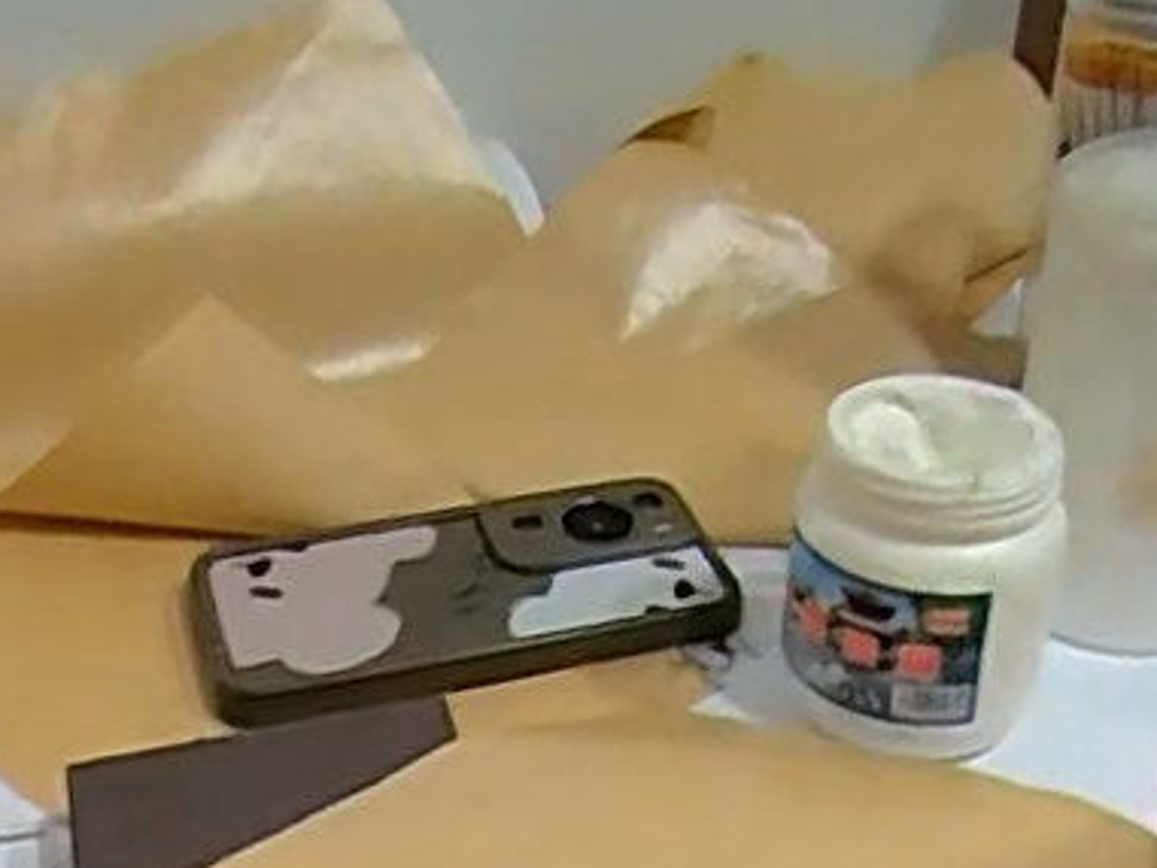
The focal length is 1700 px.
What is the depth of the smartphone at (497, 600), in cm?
53.6
